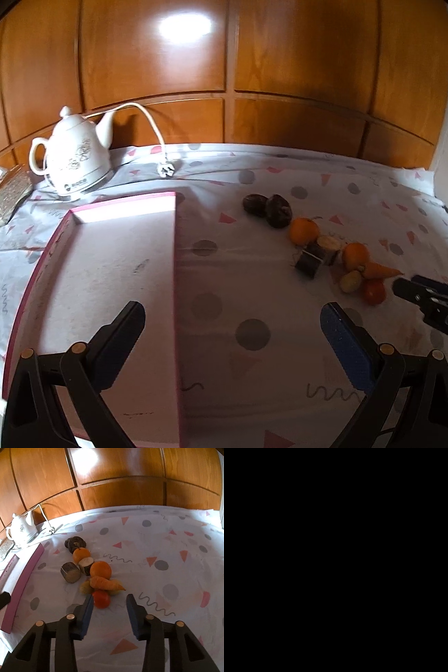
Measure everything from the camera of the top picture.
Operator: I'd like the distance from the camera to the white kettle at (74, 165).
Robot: 33.2 cm
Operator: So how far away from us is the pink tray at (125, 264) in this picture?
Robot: 22.7 cm
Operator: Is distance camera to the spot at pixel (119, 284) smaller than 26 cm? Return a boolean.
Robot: True
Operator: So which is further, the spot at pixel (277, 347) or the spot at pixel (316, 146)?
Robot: The spot at pixel (316, 146)
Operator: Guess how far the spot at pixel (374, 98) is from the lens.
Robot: 39.3 cm
